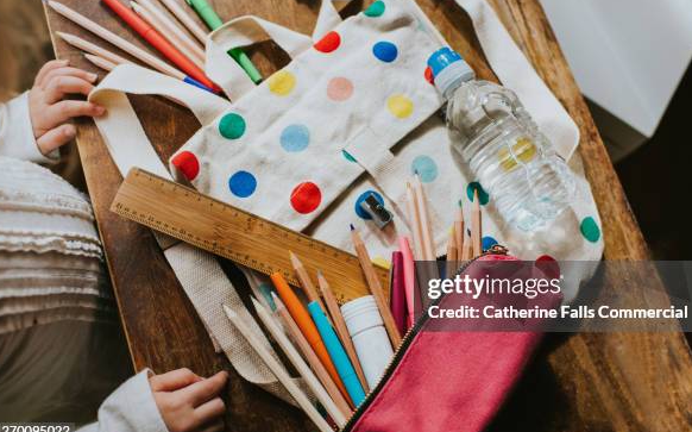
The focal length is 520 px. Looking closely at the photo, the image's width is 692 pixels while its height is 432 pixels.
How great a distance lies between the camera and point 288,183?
1.68 feet

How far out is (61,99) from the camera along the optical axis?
544mm

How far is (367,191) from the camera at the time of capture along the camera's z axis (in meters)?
0.52

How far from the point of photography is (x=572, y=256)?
1.68 feet

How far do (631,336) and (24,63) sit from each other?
2.96ft

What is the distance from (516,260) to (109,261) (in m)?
0.38

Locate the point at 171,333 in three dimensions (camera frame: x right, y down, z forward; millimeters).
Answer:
(-168, 113, 498)

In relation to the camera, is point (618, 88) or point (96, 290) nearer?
point (96, 290)

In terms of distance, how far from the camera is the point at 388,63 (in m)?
0.55

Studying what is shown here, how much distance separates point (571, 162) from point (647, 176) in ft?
2.08

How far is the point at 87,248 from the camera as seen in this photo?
0.55 metres

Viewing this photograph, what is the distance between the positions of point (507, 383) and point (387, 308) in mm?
119

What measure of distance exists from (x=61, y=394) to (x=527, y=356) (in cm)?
51

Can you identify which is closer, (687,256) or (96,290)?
(96,290)

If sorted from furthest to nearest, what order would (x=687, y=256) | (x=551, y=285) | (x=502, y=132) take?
(x=687, y=256)
(x=502, y=132)
(x=551, y=285)

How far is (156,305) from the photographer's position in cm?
50

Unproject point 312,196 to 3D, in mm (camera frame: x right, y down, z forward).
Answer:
(-33, -19, 508)

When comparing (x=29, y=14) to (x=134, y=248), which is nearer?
(x=134, y=248)

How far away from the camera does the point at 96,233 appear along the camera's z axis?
0.58 metres

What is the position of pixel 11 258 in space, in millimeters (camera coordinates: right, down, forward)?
(-323, 41, 500)

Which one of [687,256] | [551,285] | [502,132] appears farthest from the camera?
[687,256]

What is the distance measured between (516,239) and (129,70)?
421 mm

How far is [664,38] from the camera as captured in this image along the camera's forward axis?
0.70 metres
